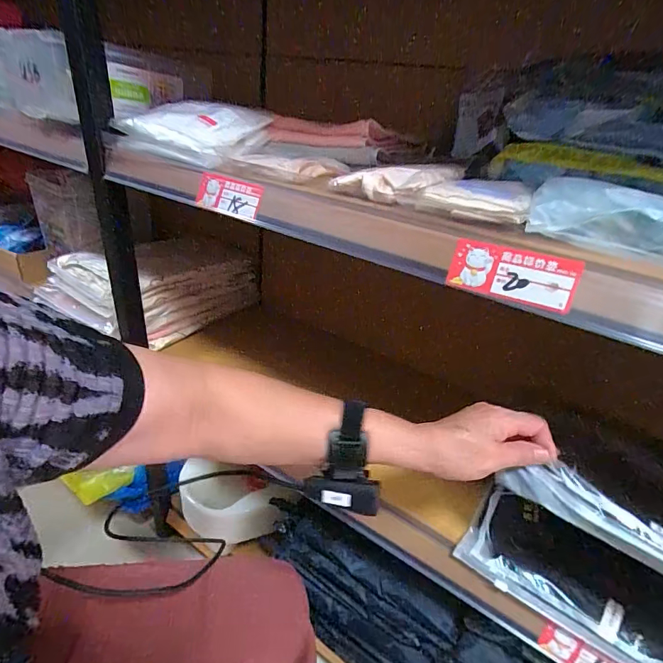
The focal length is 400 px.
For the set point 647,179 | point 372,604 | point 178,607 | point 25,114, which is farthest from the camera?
point 25,114

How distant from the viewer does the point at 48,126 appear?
2.002ft

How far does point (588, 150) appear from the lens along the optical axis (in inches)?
15.32

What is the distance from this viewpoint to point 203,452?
0.343 metres

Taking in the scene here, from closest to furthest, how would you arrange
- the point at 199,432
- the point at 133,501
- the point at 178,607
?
the point at 199,432
the point at 178,607
the point at 133,501

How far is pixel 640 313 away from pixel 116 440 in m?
0.365

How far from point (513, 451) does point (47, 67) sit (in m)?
0.751

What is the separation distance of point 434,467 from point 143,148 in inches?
19.75

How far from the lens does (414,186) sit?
1.171 feet

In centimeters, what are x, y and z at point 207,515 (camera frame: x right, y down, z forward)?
(-22.2, 33.0, 72.3)

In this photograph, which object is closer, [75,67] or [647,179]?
[647,179]

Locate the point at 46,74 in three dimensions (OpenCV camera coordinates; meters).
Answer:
(-0.397, -0.359, 0.563)

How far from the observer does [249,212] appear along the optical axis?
42.4 cm

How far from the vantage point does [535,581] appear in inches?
16.51

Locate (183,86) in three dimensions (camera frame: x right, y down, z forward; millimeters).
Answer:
(-209, -346, 568)

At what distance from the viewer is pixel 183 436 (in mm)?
324

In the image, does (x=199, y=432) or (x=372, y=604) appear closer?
(x=199, y=432)

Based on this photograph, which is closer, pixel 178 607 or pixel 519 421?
pixel 519 421

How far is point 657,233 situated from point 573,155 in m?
0.153

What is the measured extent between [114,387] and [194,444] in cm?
9.8

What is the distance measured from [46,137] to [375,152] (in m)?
0.518

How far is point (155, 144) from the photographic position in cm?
49.5

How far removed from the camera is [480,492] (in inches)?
21.69
